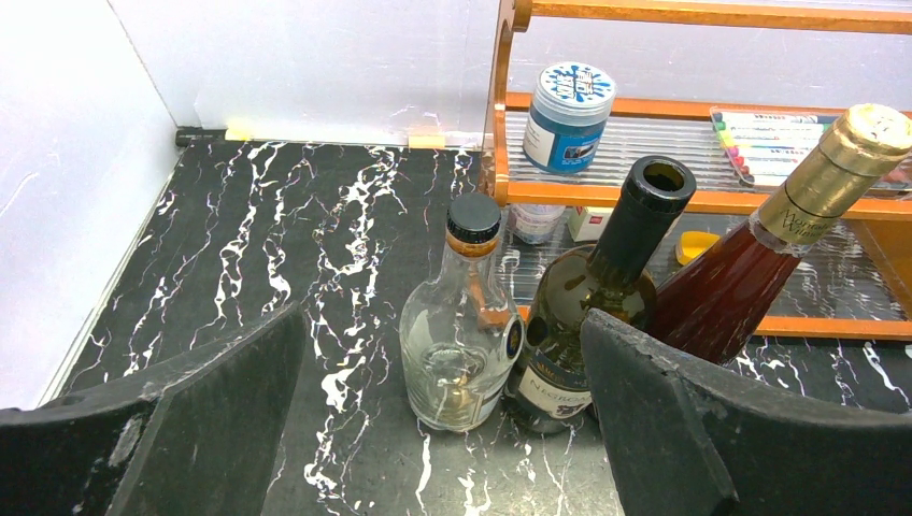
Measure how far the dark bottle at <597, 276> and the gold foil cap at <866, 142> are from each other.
12.8 centimetres.

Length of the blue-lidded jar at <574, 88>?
9.0 centimetres.

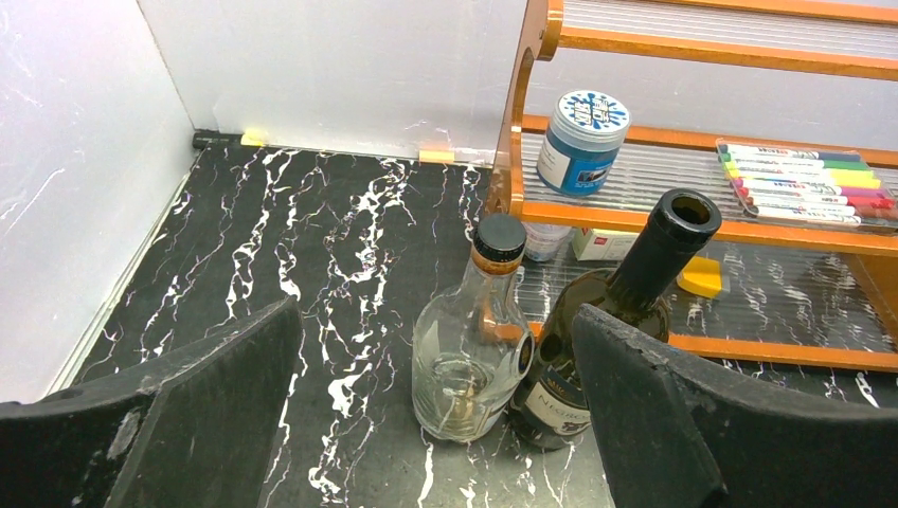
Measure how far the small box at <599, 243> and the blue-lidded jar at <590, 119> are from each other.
18.1 centimetres.

